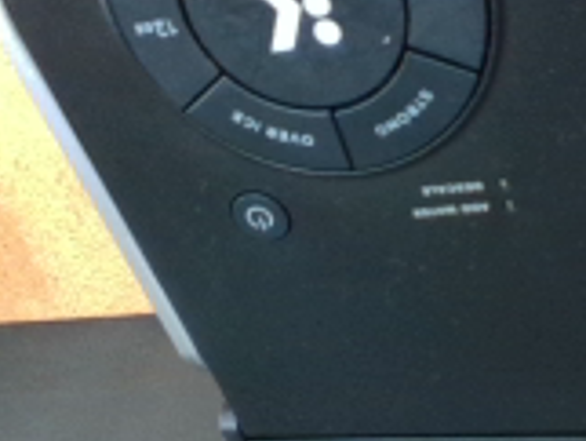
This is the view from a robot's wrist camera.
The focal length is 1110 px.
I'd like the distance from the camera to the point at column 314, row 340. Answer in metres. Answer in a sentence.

The point at column 314, row 340 appears at a camera distance of 0.240 m.

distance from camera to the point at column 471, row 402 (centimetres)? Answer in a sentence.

From the viewpoint of this photo, the point at column 471, row 402 is 23.7 cm away.

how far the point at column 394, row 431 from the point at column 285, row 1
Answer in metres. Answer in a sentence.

Going straight from the point at column 394, row 431 to the point at column 285, row 1 covers 0.109 m.

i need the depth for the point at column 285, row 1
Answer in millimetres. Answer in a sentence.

Seen from the camera, the point at column 285, row 1 lies at a depth of 187 mm.

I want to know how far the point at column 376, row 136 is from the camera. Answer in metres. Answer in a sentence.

The range from the camera to the point at column 376, row 136 is 0.198 m.

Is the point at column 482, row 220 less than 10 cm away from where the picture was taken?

no

